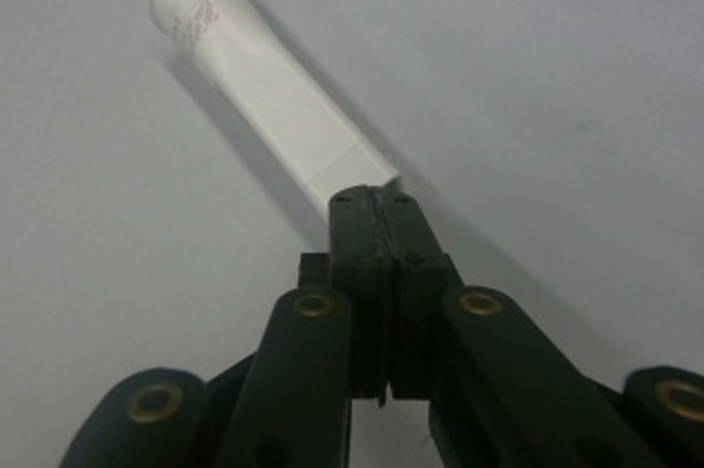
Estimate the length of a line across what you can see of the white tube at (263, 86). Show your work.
Actual size ~ 1.8 cm
Endpoints: (238, 109), (294, 61)
Size in the image = sqrt((294 - 238)**2 + (109 - 61)**2) = 74 px
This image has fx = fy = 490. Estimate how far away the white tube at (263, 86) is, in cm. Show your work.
Distance = focal length * actual size / size in the image = 490 * 1.8 / 74 = 11.9 cm
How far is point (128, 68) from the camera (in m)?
0.162
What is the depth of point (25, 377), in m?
0.134
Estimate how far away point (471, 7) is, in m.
0.139
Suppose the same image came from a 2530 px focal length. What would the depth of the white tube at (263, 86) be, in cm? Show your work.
Distance = focal length * actual size / size in the image = 2530 * 1.8 / 74 = 61.5 cm
